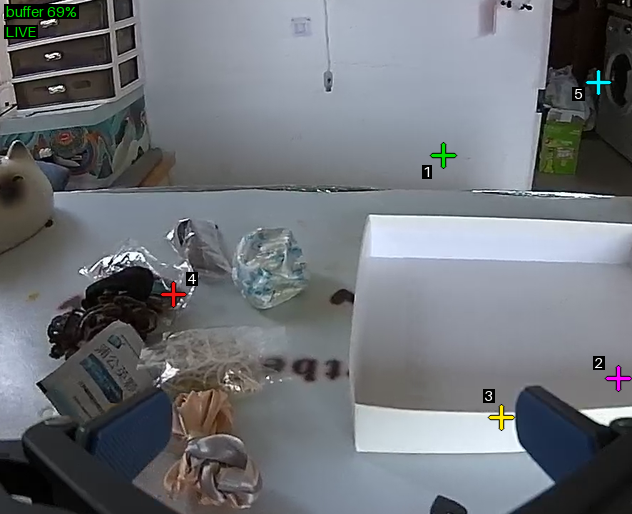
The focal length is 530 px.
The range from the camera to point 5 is 10 feet.
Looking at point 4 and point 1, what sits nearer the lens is point 4.
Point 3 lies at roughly 1 foot from the camera.
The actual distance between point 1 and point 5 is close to 8 feet.
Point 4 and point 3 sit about 1 foot from each other.
